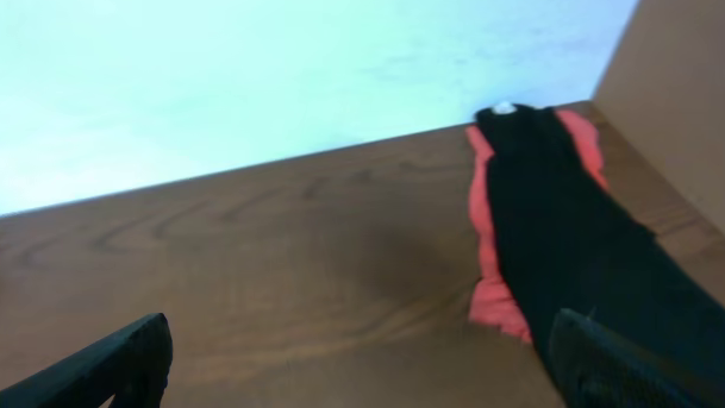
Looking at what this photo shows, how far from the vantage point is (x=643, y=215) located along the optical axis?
0.562 metres

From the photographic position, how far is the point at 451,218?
22.73 inches

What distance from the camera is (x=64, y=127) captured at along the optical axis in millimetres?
524

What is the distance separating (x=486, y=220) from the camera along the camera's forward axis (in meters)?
0.564

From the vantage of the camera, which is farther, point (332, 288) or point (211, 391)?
point (332, 288)

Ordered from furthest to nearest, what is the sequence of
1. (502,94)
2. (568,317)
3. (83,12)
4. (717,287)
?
(502,94) → (717,287) → (83,12) → (568,317)

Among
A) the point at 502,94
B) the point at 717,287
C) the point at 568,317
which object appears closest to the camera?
the point at 568,317

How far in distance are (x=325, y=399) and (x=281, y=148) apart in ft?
1.268

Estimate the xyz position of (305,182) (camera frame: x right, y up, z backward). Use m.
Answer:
(-0.094, 0.035, -0.636)

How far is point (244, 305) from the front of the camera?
1.663 ft

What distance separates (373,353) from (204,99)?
1.344ft

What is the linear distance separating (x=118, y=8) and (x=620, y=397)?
1.806 feet

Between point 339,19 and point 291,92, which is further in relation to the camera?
point 291,92

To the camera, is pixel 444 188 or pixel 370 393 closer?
pixel 370 393

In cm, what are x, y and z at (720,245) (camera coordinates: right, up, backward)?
(48.6, -5.7, -52.6)

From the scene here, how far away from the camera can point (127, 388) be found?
3.27 inches

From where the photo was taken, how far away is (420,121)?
0.670 metres

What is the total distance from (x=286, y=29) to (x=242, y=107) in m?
0.135

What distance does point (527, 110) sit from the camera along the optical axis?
642 millimetres

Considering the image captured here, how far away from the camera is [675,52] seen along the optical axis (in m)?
0.556

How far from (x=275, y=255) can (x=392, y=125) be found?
29.2cm

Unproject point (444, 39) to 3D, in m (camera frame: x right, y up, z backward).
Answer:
(0.119, 0.238, -0.559)

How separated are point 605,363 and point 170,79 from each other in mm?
562
